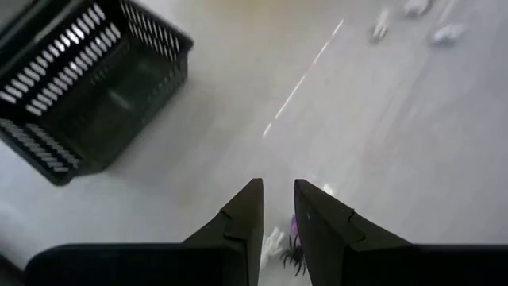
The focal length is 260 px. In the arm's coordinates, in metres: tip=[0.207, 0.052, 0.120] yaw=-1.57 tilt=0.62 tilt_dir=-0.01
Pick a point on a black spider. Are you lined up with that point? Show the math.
Black spider: pixel (291, 256)
Spot straight below the gripper: (267, 205)
Gap right in the picture ≈ 0.021 m
Gap up in the picture ≈ -0.045 m
Picture right, in the arm's axes = (cos(yaw), sin(yaw)) = (cos(-1.57), sin(-1.57)) = (0.001, -1.000)
Picture up, in the arm's axes = (-sin(yaw), cos(yaw)) = (1.000, 0.001)
Move = gap right × picture right + gap up × picture up = 0.021 × (0.001, -1.000) + (-0.045) × (1.000, 0.001) = (-0.045, -0.021) m
Goal = tip + move = (0.207, 0.052) + (-0.045, -0.021) = (0.162, 0.031) m
Length of the move = √((-0.045)² + (-0.021)²) = 0.050 m
Lined up (within 0.02 m)? 0.050 ≥ 0.02, so no
